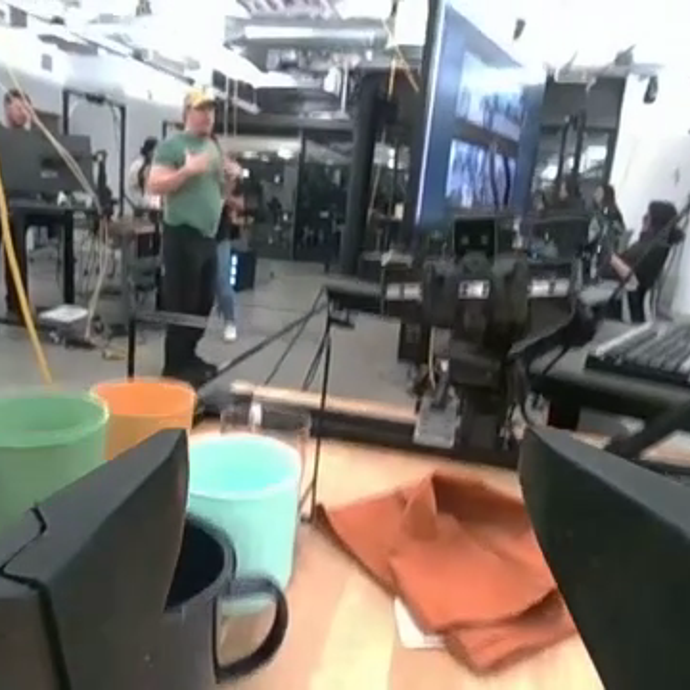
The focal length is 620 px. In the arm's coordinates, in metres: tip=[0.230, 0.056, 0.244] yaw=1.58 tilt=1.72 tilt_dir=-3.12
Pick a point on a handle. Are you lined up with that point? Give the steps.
Handle: at (248, 585)
Where the gripper would land, going straight down: below the image
Error right in the image ≈ -0.026 m
Error up in the image ≈ 0.173 m
Image right, in the arm's axes = (cos(yaw), sin(yaw)) = (cos(1.58), sin(1.58)) = (-0.009, 1.000)
Image up, in the arm's axes = (-sin(yaw), cos(yaw)) = (-1.000, -0.009)
Move = error right · image right + error up · image up = -0.026 · (-0.009, 1.000) + 0.173 · (-1.000, -0.009) = (-0.173, -0.028) m
Goal = tip + move = (0.230, 0.056) + (-0.173, -0.028) = (0.057, 0.028) m
Length of the move = √((-0.173)² + (-0.028)²) = 0.175 m
Lined up (within 0.02 m)? 0.175 ≥ 0.02, so no
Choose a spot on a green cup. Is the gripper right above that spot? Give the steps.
Green cup: at (35, 447)
Where the gripper would land, going straight down: below the image
Error right in the image ≈ -0.143 m
Error up in the image ≈ 0.201 m
Image right, in the arm's axes = (cos(yaw), sin(yaw)) = (cos(1.58), sin(1.58)) = (-0.009, 1.000)
Image up, in the arm's axes = (-sin(yaw), cos(yaw)) = (-1.000, -0.009)
Move = error right · image right + error up · image up = -0.143 · (-0.009, 1.000) + 0.201 · (-1.000, -0.009) = (-0.200, -0.145) m
Goal = tip + move = (0.230, 0.056) + (-0.200, -0.145) = (0.030, -0.089) m
Length of the move = √((-0.200)² + (-0.145)²) = 0.247 m
Lined up (within 0.02 m)? 0.247 ≥ 0.02, so no
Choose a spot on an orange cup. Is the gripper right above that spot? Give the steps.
Orange cup: at (137, 395)
Where the gripper would land, going straight down: below the image
Error right in the image ≈ -0.134 m
Error up in the image ≈ 0.369 m
Image right, in the arm's axes = (cos(yaw), sin(yaw)) = (cos(1.58), sin(1.58)) = (-0.009, 1.000)
Image up, in the arm's axes = (-sin(yaw), cos(yaw)) = (-1.000, -0.009)
Move = error right · image right + error up · image up = -0.134 · (-0.009, 1.000) + 0.369 · (-1.000, -0.009) = (-0.368, -0.137) m
Goal = tip + move = (0.230, 0.056) + (-0.368, -0.137) = (-0.138, -0.081) m
Length of the move = √((-0.368)² + (-0.137)²) = 0.393 m
Lined up (within 0.02 m)? 0.393 ≥ 0.02, so no
